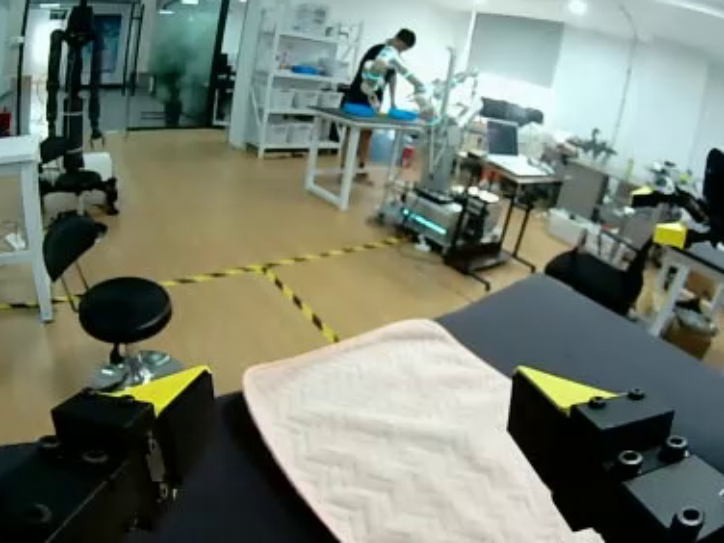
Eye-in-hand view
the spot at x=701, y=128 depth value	255.3cm
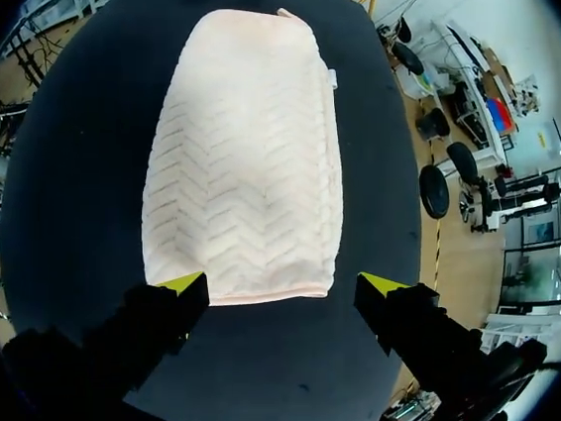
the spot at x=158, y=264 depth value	13.3cm
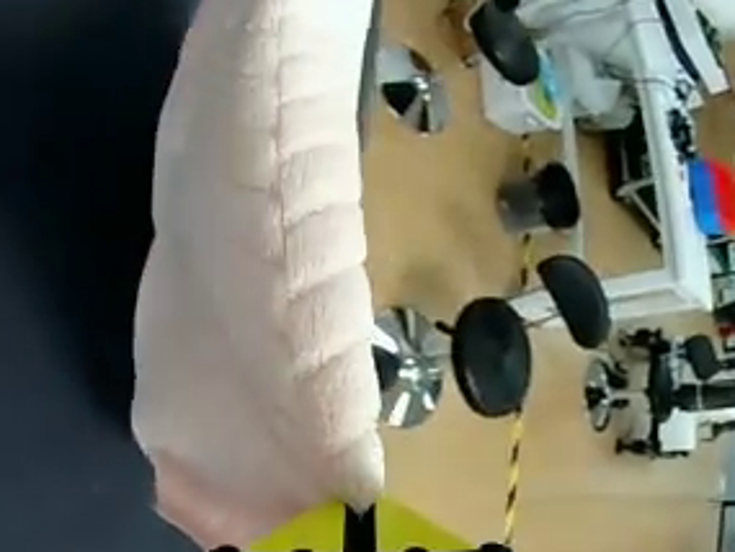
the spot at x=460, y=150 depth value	184.8cm
